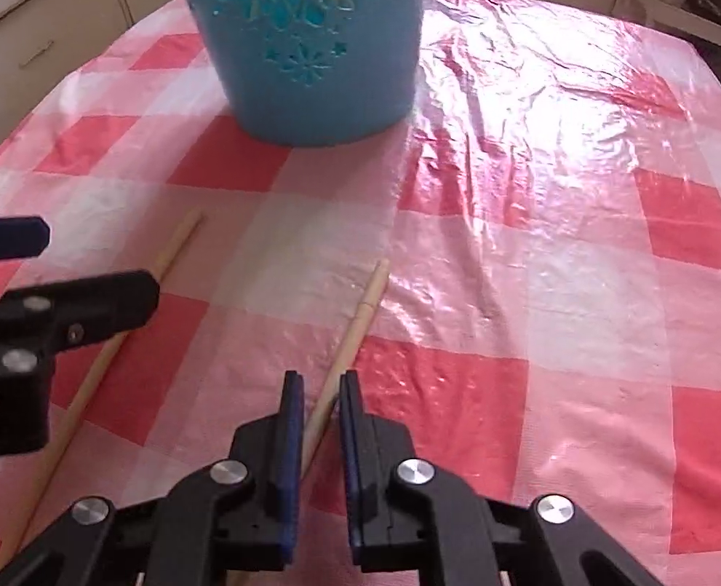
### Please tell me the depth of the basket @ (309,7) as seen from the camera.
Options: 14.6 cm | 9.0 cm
14.6 cm

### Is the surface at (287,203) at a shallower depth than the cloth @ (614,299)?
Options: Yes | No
No

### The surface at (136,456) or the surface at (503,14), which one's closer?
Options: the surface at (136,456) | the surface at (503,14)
the surface at (136,456)

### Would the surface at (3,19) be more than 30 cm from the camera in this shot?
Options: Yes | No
Yes

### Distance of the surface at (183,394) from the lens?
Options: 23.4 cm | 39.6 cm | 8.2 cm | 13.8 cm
13.8 cm

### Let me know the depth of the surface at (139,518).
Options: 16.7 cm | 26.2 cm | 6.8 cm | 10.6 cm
6.8 cm

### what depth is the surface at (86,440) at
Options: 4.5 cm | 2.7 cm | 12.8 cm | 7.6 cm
12.8 cm

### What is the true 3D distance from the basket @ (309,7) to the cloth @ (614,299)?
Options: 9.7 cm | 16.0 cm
16.0 cm

